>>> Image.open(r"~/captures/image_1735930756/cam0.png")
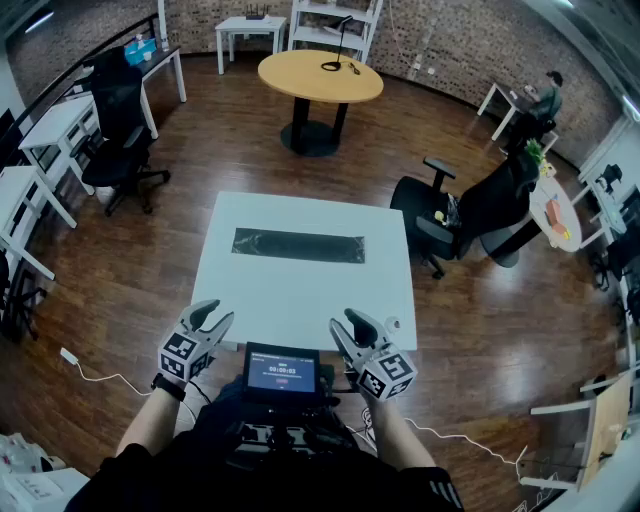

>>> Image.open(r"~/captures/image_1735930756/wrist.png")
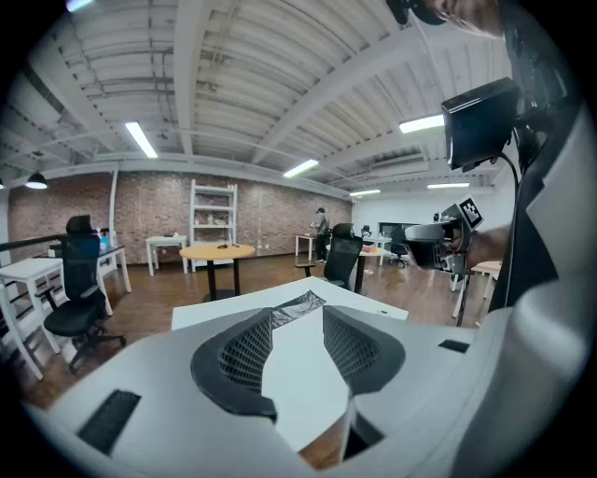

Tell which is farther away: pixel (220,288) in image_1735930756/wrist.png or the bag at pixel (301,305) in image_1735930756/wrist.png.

pixel (220,288) in image_1735930756/wrist.png

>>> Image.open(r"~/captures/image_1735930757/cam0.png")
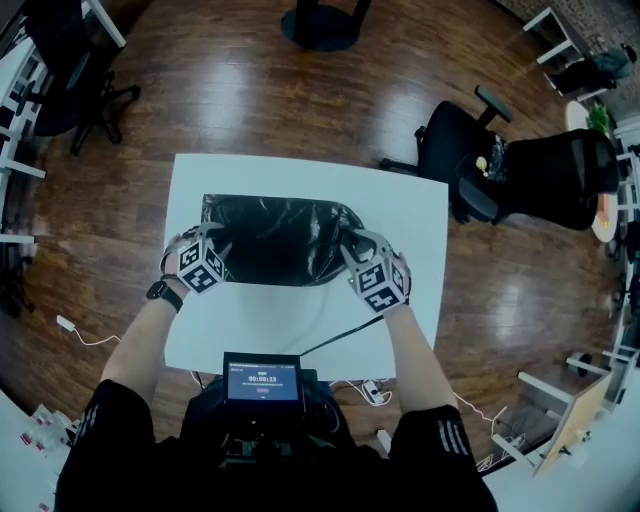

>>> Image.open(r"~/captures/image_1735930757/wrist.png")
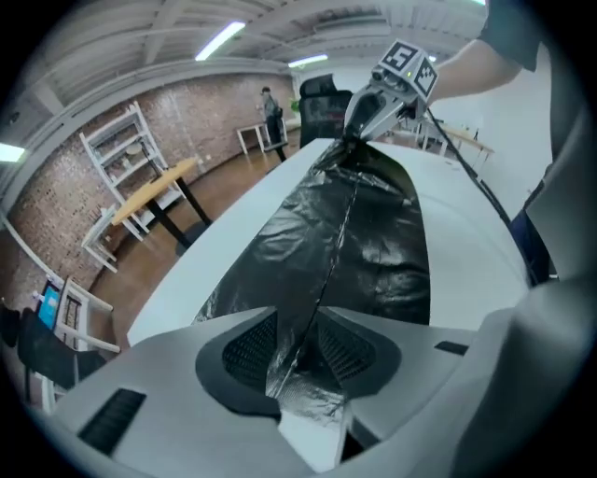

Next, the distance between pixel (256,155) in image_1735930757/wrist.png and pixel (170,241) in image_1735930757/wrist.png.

9.1 ft

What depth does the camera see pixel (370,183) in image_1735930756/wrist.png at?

16.9 ft

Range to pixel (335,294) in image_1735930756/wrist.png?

2.3 ft

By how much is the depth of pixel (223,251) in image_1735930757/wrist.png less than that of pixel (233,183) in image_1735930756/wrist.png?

11.3 ft

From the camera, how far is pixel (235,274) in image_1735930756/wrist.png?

6.3 ft

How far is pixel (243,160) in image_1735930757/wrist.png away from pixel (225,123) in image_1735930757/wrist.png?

4.1 ft

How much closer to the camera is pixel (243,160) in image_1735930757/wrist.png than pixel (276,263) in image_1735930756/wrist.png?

2.3 ft

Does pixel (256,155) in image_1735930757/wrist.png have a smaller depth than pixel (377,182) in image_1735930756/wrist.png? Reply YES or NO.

YES

